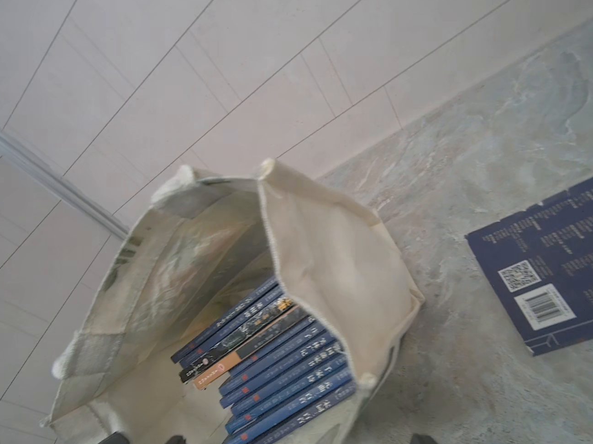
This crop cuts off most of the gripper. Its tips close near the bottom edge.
**Question:** How far are you from the bag @ 184,287? Measure from the fingertips.
(a) 357 mm (b) 66 mm (c) 115 mm (d) 203 mm
**Answer:** d

**Question:** How far away is the blue book @ 272,436 from the hand's fingertips?
(a) 188 mm (b) 43 mm (c) 90 mm (d) 21 mm
**Answer:** a

